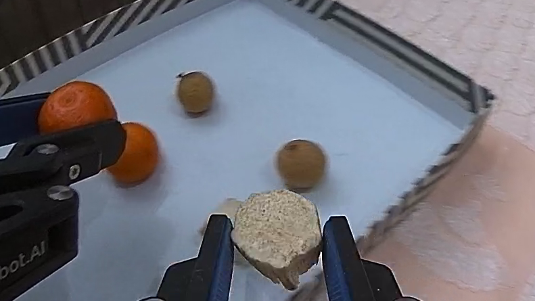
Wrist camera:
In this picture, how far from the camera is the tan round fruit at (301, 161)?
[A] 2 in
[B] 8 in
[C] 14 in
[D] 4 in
B
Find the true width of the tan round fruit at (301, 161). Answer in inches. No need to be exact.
1 in.
